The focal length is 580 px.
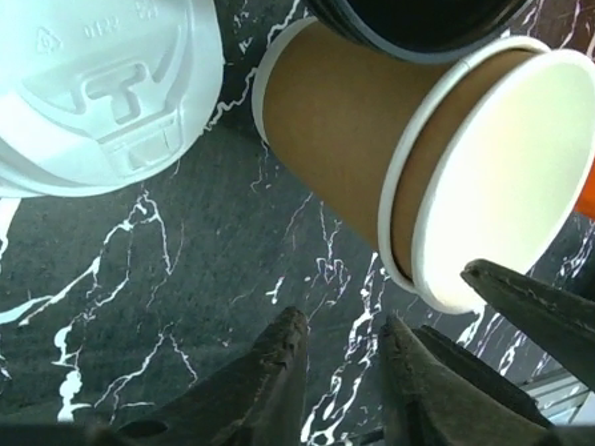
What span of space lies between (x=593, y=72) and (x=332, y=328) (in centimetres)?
21.0

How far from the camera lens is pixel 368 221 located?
0.567 ft

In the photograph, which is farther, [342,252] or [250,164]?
[342,252]

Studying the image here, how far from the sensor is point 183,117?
182 mm

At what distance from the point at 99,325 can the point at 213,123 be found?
0.307 feet

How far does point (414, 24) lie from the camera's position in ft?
0.44

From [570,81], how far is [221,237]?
0.15 metres

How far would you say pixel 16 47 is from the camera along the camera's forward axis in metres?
0.15

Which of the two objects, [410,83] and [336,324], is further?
[336,324]

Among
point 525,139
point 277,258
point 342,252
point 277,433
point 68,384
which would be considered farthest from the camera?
point 342,252

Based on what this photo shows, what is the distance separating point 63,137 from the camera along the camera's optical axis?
156 mm

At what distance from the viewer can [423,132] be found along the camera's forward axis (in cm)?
15.3

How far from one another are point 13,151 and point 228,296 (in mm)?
140

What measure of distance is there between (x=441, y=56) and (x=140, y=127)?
9.1 centimetres

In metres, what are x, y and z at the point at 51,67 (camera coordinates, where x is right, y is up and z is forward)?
(-0.062, 0.039, 0.154)

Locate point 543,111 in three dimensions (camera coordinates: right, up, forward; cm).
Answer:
(7.7, 3.5, 17.5)

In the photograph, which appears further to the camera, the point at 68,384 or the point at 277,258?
the point at 277,258

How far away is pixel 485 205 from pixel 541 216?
34 millimetres

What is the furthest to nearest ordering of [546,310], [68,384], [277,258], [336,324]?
[336,324] → [277,258] → [68,384] → [546,310]

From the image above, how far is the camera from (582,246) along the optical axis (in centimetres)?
51.6

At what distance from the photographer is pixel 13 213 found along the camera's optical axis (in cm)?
19.7

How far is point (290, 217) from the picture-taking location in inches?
10.79

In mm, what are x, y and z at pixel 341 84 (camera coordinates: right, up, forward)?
(14, 43, 181)
